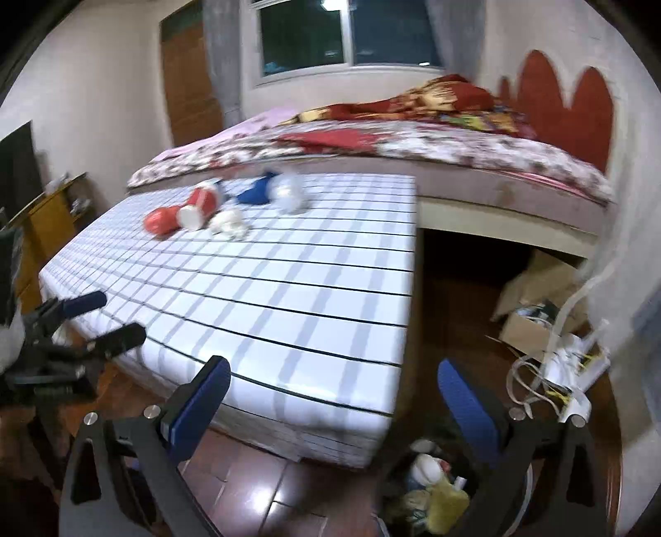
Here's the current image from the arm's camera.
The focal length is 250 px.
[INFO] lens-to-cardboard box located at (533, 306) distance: 68.8 cm
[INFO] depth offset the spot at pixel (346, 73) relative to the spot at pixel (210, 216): 108.4 cm
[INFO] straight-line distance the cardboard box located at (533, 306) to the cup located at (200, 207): 101.1 cm
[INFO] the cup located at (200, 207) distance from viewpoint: 39.9 cm
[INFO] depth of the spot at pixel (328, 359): 18.8 cm
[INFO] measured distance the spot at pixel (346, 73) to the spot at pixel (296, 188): 190.3 cm
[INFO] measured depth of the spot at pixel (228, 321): 22.9 cm
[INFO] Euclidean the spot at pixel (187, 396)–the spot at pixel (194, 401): 0.3 cm
